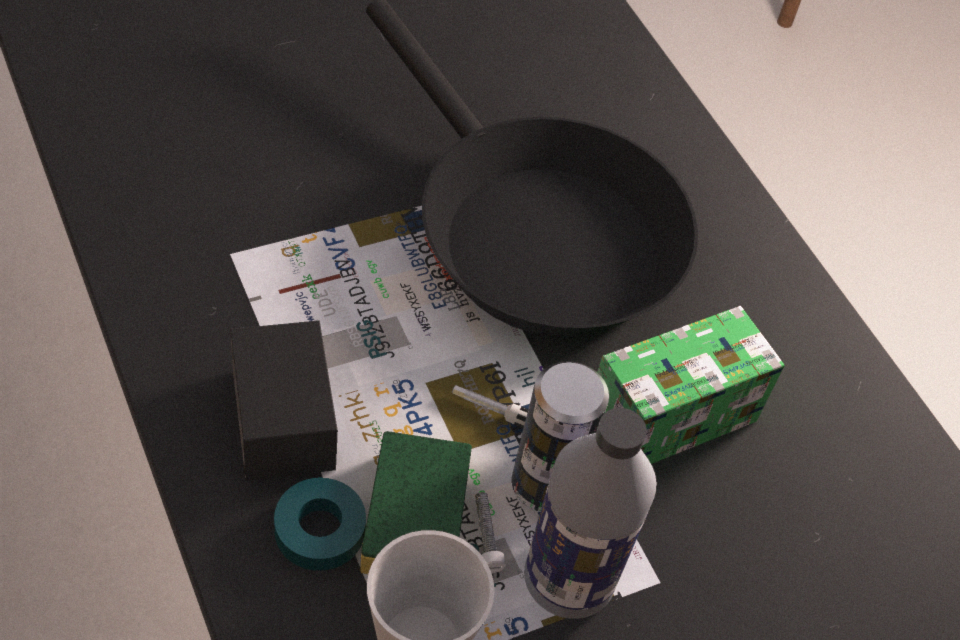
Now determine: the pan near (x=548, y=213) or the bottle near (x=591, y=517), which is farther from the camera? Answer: pan
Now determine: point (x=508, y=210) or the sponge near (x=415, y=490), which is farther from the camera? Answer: point (x=508, y=210)
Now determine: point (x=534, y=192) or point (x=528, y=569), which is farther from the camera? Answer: point (x=534, y=192)
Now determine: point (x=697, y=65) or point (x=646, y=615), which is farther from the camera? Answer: point (x=697, y=65)
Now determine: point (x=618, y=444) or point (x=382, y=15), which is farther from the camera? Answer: point (x=382, y=15)
